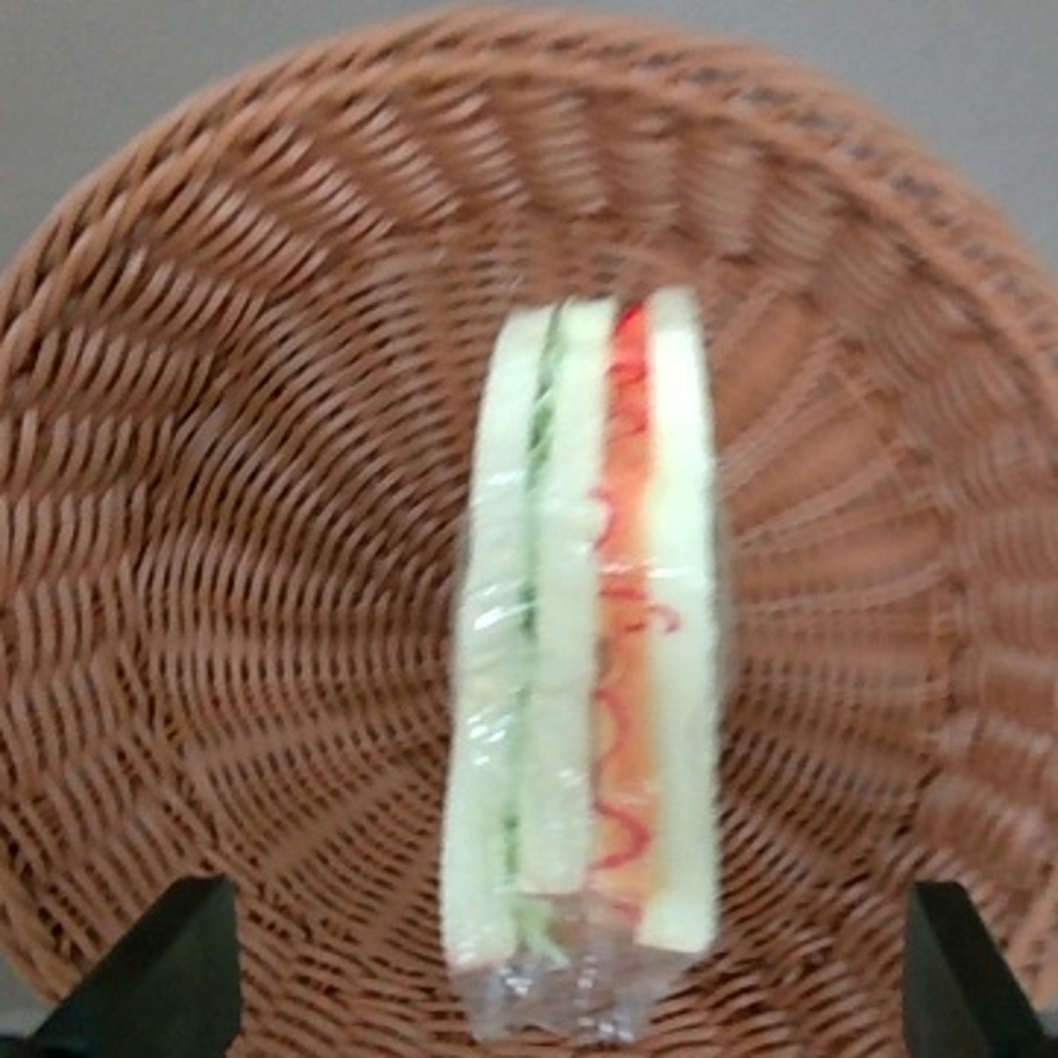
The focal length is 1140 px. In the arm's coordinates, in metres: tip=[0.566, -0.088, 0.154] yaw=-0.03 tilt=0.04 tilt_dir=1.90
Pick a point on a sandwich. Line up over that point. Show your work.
Sandwich: pixel (593, 637)
Where the gripper would land: (595, 815)
Offset right in the image ≈ -0.002 m
Offset up in the image ≈ 0.027 m
Image right, in the arm's axes = (cos(yaw), sin(yaw)) = (cos(-0.03), sin(-0.03)) = (1.000, -0.030)
Image up, in the arm's axes = (-sin(yaw), cos(yaw)) = (0.030, 1.000)
Move = offset right × image right + offset up × image up = -0.002 × (1.000, -0.030) + 0.027 × (0.030, 1.000) = (-0.001, 0.027) m
New position = tip + move = (0.566, -0.088) + (-0.001, 0.027) = (0.565, -0.061) m
Length of the move = √((-0.001)² + 0.027²) = 0.027 m
Lined up already (within 0.02 m)? 0.027 ≥ 0.02, so no
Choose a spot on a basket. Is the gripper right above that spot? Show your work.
Basket: pixel (162, 549)
Where the gripper would land: (595, 815)
Offset right in the image ≈ -0.123 m
Offset up in the image ≈ 0.030 m
Image right, in the arm's axes = (cos(yaw), sin(yaw)) = (cos(-0.03), sin(-0.03)) = (1.000, -0.030)
Image up, in the arm's axes = (-sin(yaw), cos(yaw)) = (0.030, 1.000)
Move = offset right × image right + offset up × image up = -0.123 × (1.000, -0.030) + 0.030 × (0.030, 1.000) = (-0.122, 0.034) m
New position = tip + move = (0.566, -0.088) + (-0.122, 0.034) = (0.444, -0.054) m
Length of the move = √((-0.122)² + 0.034²) = 0.127 m
Lined up (within 0.02 m)? 0.127 ≥ 0.02, so no
